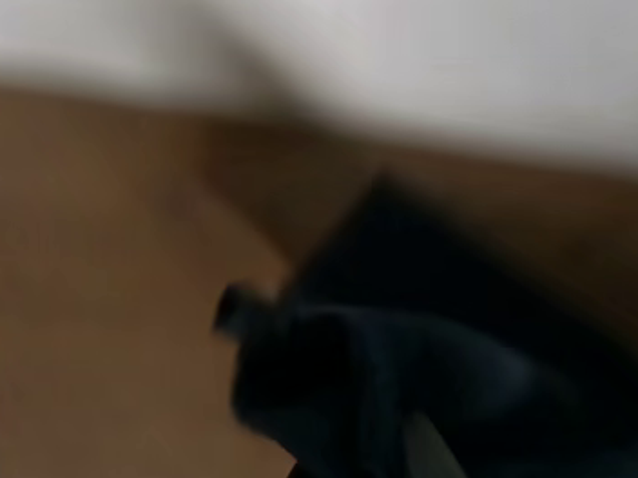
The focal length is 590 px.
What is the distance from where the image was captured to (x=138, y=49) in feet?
1.54

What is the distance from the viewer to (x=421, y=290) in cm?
53.1

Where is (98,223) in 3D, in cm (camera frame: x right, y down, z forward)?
(-17.5, -1.3, 49.0)

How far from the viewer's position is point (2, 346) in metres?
0.44

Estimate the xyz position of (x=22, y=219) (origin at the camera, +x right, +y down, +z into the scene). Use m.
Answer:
(-0.228, -0.016, 0.478)

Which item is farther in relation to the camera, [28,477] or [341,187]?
[341,187]

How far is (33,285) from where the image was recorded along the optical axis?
0.46 metres

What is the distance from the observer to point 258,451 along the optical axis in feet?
1.50

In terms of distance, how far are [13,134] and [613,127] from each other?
542 millimetres

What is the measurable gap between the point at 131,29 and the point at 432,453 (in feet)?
1.47

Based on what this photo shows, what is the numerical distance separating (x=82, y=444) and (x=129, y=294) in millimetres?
111

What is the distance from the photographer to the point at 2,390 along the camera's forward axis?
1.427 ft

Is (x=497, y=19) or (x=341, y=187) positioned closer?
(x=497, y=19)

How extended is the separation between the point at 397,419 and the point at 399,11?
0.39 meters

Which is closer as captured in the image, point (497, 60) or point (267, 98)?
point (497, 60)

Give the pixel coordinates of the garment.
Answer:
(390, 373)

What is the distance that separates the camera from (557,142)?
580 millimetres

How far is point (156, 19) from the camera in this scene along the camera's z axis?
44.0 centimetres
